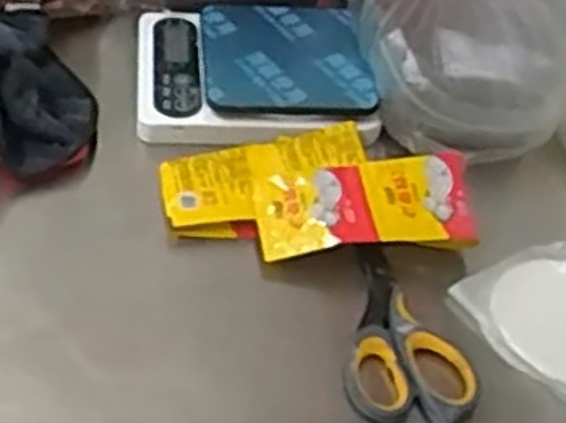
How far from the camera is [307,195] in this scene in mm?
634

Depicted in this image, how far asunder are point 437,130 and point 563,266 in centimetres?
12.1

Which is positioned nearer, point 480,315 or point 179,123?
point 480,315

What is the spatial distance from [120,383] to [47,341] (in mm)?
52

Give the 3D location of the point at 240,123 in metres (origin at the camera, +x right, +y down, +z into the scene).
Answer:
(-0.029, -0.061, 0.679)

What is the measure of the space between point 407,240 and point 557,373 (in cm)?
11.5

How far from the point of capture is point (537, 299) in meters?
0.619

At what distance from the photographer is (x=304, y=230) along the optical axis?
0.621m

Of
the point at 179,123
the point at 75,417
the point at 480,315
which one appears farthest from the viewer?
the point at 179,123

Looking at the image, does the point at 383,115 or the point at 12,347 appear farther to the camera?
the point at 383,115

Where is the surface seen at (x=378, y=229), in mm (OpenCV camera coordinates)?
(59, 11, 616)

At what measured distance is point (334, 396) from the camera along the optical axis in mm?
555

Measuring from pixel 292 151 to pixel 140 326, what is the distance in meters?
0.168

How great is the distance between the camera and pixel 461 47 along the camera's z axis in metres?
0.685

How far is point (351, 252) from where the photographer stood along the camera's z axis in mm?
632

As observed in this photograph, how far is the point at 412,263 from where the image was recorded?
63.6 centimetres

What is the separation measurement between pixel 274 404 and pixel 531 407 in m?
0.143

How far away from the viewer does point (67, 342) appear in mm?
562

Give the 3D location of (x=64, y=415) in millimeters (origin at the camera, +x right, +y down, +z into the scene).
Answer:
(-117, 109, 527)

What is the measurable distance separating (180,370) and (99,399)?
4.8cm

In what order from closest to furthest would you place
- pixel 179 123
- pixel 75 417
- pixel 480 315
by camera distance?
1. pixel 75 417
2. pixel 480 315
3. pixel 179 123

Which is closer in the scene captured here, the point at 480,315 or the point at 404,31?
the point at 480,315

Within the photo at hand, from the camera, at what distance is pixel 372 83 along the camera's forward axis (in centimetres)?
70.5
